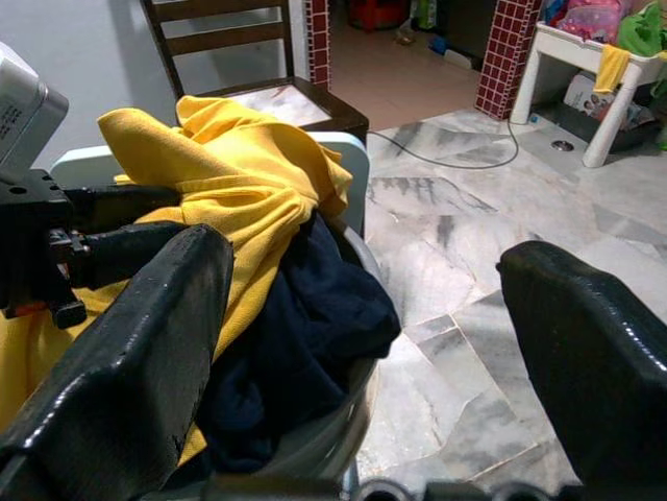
depth of the point at (473, 446) = 32.9 inches
depth of the point at (597, 424) = 2.7 inches
depth of the point at (596, 17) = 53.1 inches
depth of the point at (36, 361) = 8.2 inches
depth of the point at (513, 319) = 3.8 inches
